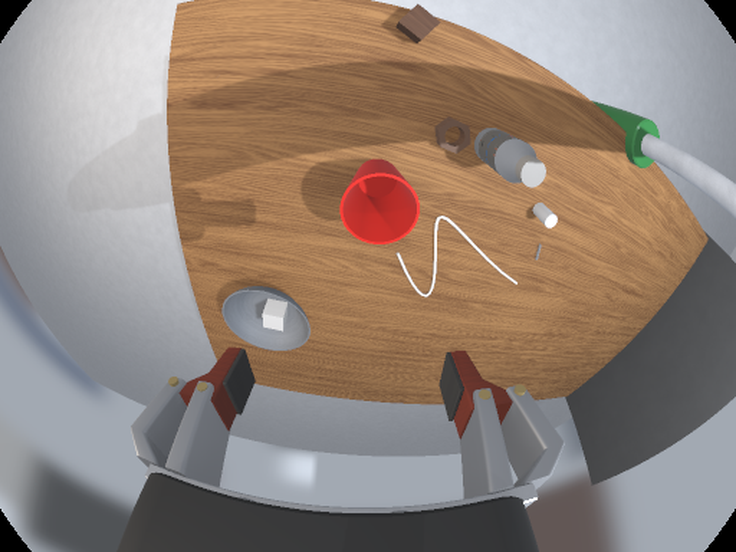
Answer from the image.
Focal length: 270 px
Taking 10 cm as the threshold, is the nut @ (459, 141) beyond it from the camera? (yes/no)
Yes.
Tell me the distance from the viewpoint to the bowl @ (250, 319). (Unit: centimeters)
50.1
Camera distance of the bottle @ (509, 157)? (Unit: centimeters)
22.9
